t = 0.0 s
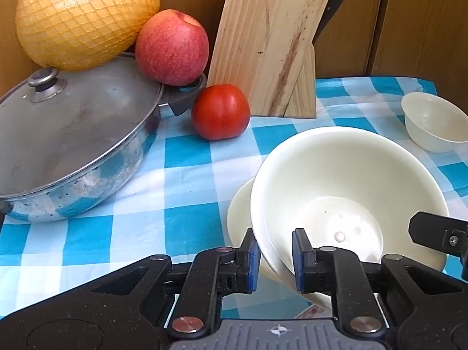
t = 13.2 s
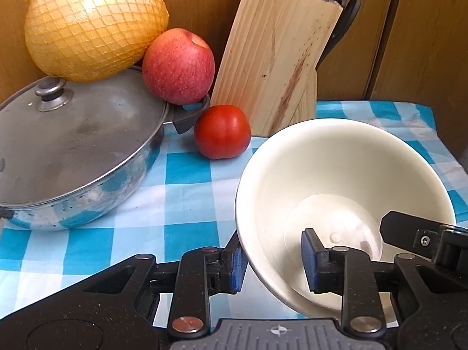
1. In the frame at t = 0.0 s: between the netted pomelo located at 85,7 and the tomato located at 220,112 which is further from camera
the tomato
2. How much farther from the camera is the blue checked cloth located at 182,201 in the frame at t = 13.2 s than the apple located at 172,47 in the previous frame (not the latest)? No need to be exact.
56 millimetres
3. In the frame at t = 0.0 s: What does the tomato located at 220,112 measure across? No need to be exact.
70 millimetres
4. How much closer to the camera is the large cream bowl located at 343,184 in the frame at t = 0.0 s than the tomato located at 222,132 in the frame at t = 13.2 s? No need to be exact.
148 millimetres
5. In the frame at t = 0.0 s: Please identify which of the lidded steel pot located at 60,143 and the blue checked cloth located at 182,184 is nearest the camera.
the lidded steel pot
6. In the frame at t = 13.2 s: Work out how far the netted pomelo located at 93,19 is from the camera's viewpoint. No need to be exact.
216 millimetres
